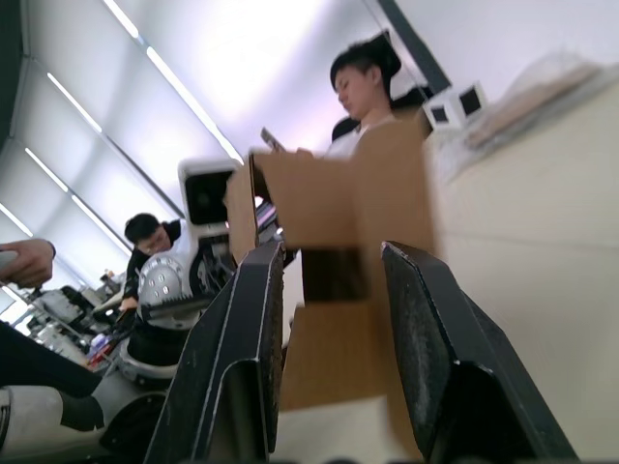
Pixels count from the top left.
- Would you say pixel <459, 298> lies more than 40 millimetres from where the camera is?
- yes
- Would you say pixel <274, 321> lies more than 120 millimetres from where the camera is?
- no
- Would you say pixel <205, 289> lies more than 400 millimetres from where the camera is?
- no
